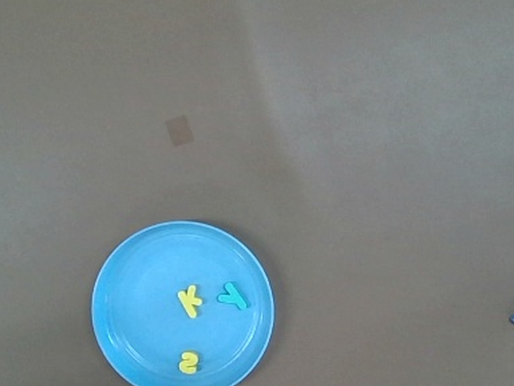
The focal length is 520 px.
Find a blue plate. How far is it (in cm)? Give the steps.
Location: (145, 327)
Opposite edges: (119, 246), (246, 374)
Size in the image = √((246 − 119)² + (374 − 246)²) = 180 px
Physical size ≈ 19.7 cm
Distance from the camera = focal length × physical size / size in the image = 520 × 19.7 / 180 = 56.9 cm
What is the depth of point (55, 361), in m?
0.595
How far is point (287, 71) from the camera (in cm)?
56.0
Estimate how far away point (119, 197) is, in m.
0.576
